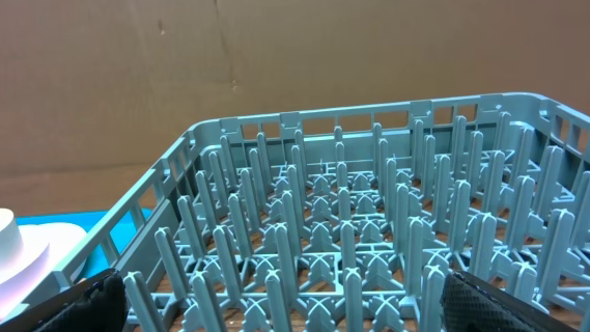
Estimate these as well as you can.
**Question:** Now find how far the spot at pixel (204, 196) is from the spot at pixel (120, 3). Measure in centimetres. A rough figure will do.
**Answer:** Roughly 37 centimeters in a straight line.

**Question:** Check which of the spot at pixel (216, 71) and the spot at pixel (457, 163) is farther from the camera.
**Answer:** The spot at pixel (216, 71) is further.

**Question:** I want to know how far the spot at pixel (540, 142) is from the camera. Measure in centimetres. A rough figure will do.
**Answer:** About 43 centimeters.

**Question:** Quick check: how far is the spot at pixel (540, 142) from the spot at pixel (121, 33) (centimetres)? A rough figure will do.
**Answer:** Around 64 centimeters, point to point.

**Question:** What depth does the camera see the spot at pixel (309, 157) at (centimetres)? A rough figure will do.
**Answer:** About 51 centimeters.

**Question:** Is the spot at pixel (204, 196) less than 20 centimeters away from where the picture was taken? (yes/no)
**Answer:** no

**Question:** Camera-to-spot at pixel (121, 33) range (centimetres)? A rough figure will do.
**Answer:** 55 centimeters or so.

**Question:** Depth reading at the spot at pixel (120, 3) (centimetres)? A rough figure will do.
**Answer:** The depth is 53 centimeters.

